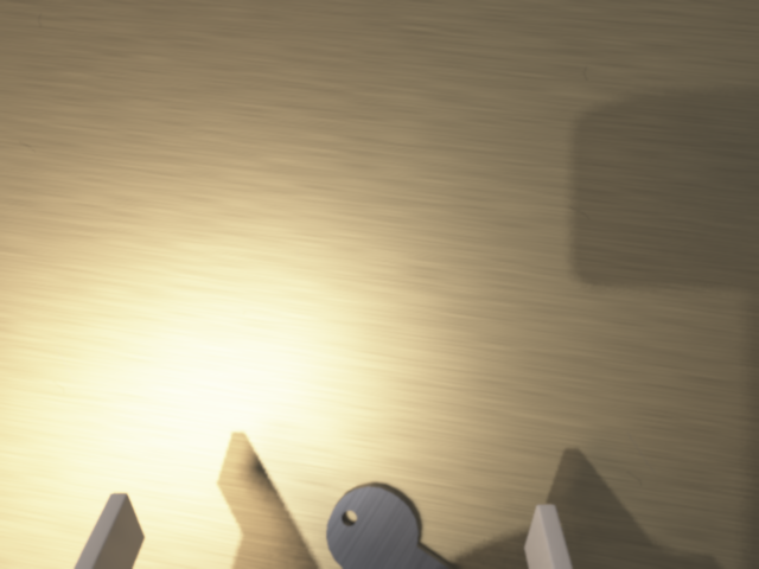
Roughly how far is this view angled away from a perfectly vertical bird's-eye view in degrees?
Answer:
6 degrees
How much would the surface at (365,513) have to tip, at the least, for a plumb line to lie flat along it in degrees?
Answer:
90 degrees
